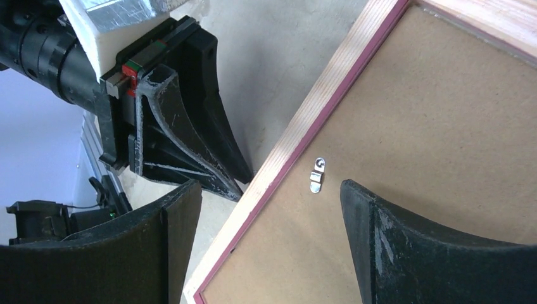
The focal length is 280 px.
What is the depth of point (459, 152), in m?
0.13
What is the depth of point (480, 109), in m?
0.13
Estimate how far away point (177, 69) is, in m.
0.17
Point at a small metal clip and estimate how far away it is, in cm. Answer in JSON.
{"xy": [316, 177], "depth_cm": 18.6}
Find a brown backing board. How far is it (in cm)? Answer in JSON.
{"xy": [427, 134], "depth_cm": 14.3}
